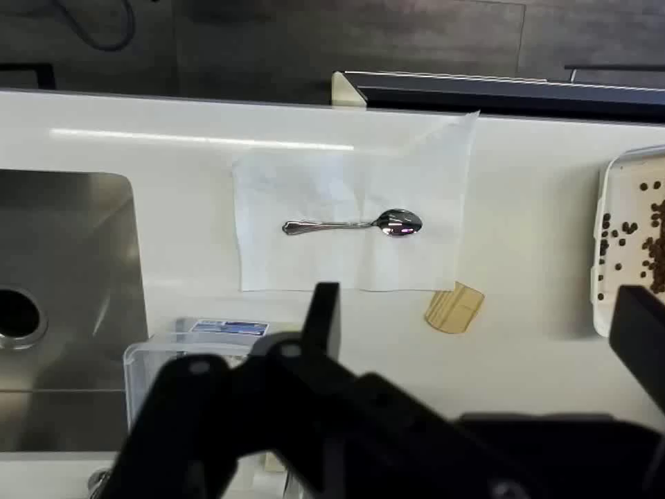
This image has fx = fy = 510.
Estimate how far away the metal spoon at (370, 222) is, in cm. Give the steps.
True span ≈ 17.0 cm
Opposite edges: (284, 222), (422, 222)
Span in pixels = 422 - 284 = 138 px
Depth = focal length × true span / span in pixels = 510 × 17.0 / 138 = 62.8 cm
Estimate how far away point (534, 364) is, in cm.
72.0
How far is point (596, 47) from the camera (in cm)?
136.8
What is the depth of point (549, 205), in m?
0.642
